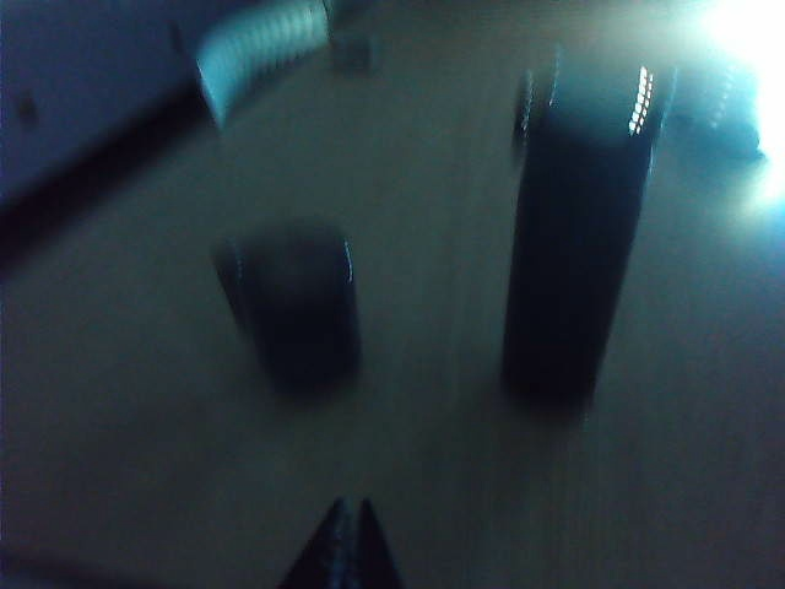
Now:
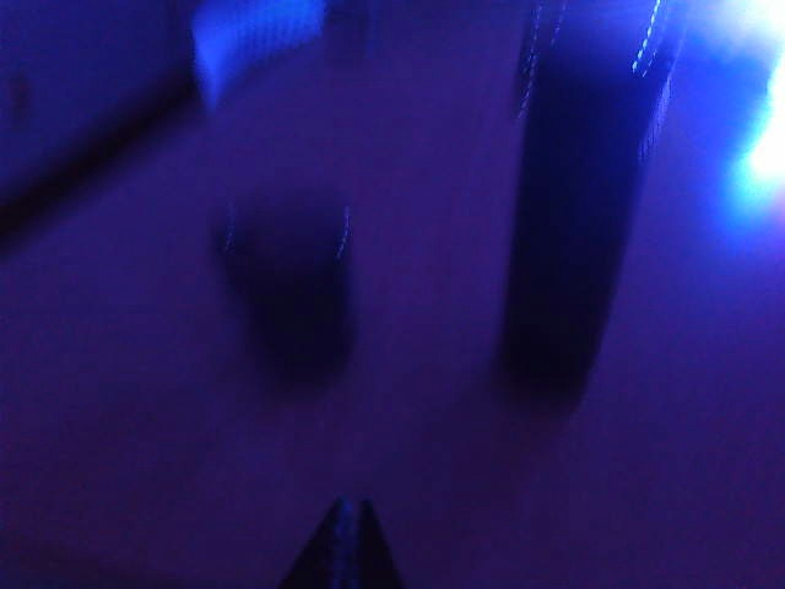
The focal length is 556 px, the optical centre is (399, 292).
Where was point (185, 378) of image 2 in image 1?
[205, 380]
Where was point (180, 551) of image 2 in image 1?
[204, 556]
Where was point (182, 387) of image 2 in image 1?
[202, 389]
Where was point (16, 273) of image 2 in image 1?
[38, 270]
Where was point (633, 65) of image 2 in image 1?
moved
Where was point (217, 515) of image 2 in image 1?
[238, 521]
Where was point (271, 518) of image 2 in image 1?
[290, 524]
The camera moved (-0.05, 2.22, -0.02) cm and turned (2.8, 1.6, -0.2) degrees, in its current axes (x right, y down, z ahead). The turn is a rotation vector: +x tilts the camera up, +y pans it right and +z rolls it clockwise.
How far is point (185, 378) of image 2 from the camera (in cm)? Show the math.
Same point in image 1: (205, 380)
Lens distortion: small
Corrected for the turn = (205, 380) rotated by (-2.8, -1.6, 0.2) degrees = (185, 408)
Parallax in y = 408 - 378 = 30 px
Pixels from centre = 408 - 292 = 116 px
Depth = (focal length × move down - pixels from centre × move ahead) / parallax = (556 × 2.22 - 116 × (-0.02)) / 30 = (1234.32 - (-2.32)) / 30 = 1236.64 / 30 = 41.2 cm
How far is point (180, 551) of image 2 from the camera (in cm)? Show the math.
Same point in image 1: (204, 556)
Lens distortion: small
Corrected for the turn = (204, 556) rotated by (-2.8, -1.6, 0.2) degrees = (180, 592)
Parallax in y = 592 - 551 = 41 px
Pixels from centre = 592 - 292 = 300 px
Depth = (focal length × move down - pixels from centre × move ahead) / parallax = (556 × 2.22 - 300 × (-0.02)) / 41 = (1234.32 - (-6)) / 41 = 1240.32 / 41 = 30.3 cm
